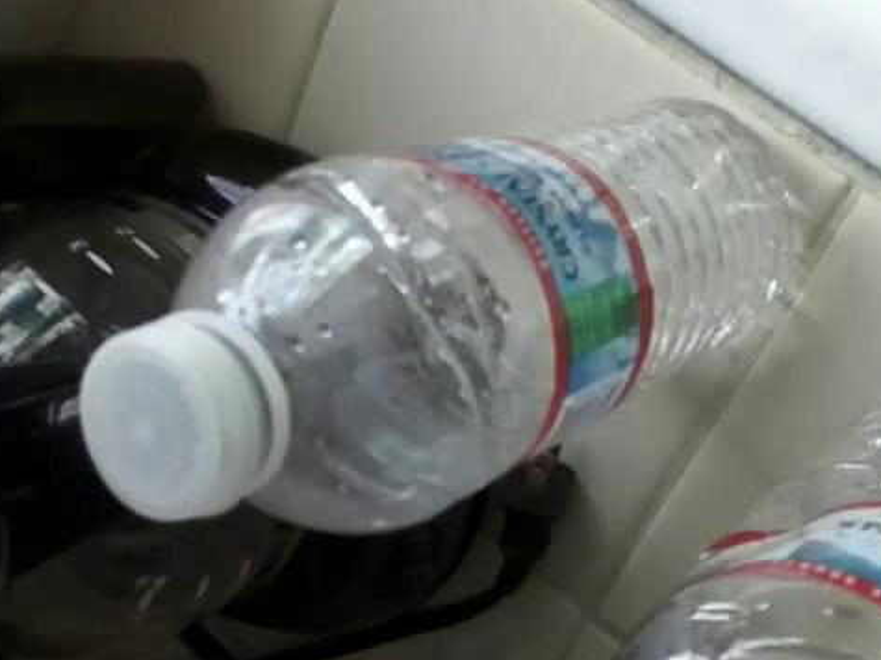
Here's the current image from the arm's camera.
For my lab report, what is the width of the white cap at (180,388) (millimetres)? 31 mm.
